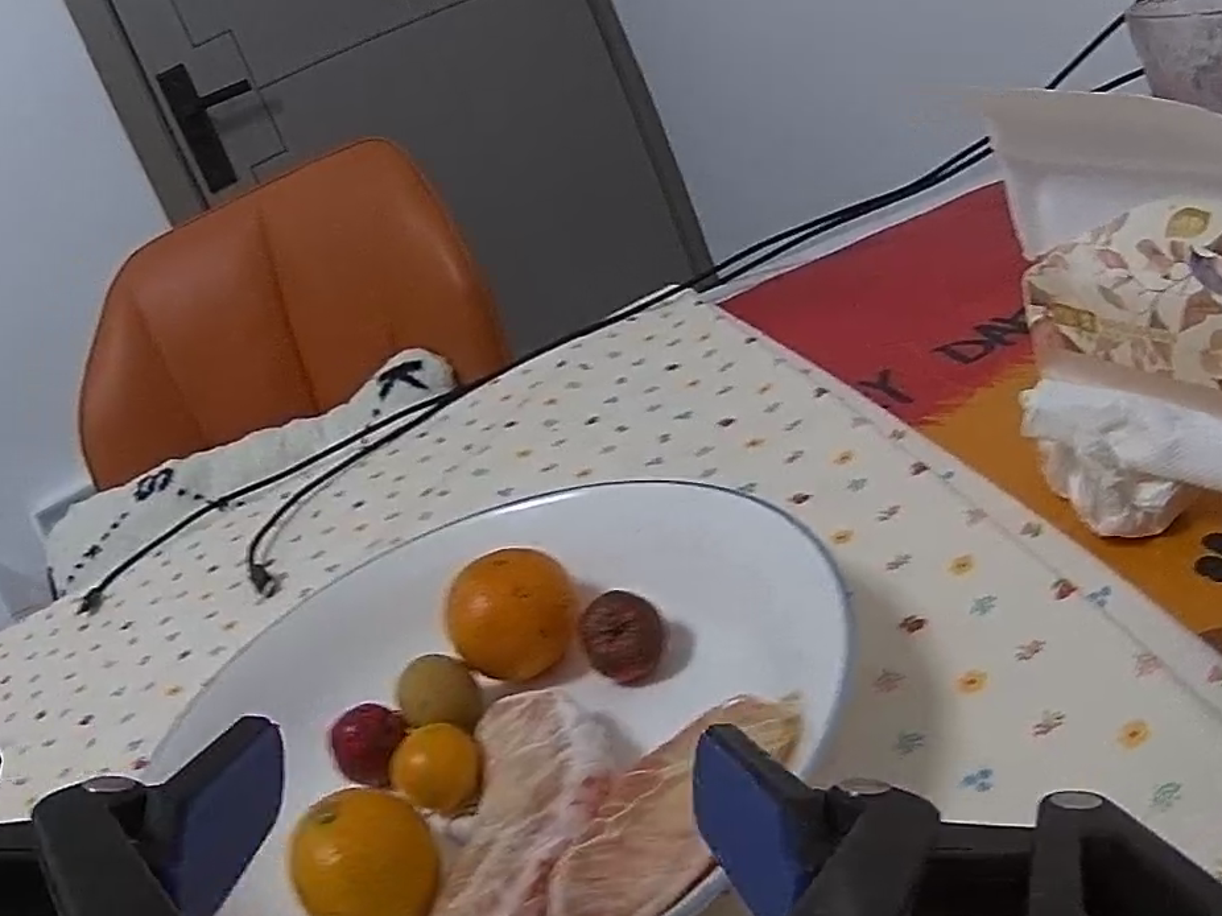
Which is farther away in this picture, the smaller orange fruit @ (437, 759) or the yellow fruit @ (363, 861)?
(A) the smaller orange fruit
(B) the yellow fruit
(A)
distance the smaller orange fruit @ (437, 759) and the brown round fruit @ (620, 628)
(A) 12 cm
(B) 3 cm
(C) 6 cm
(C)
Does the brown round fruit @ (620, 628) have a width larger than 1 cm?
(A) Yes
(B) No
(A)
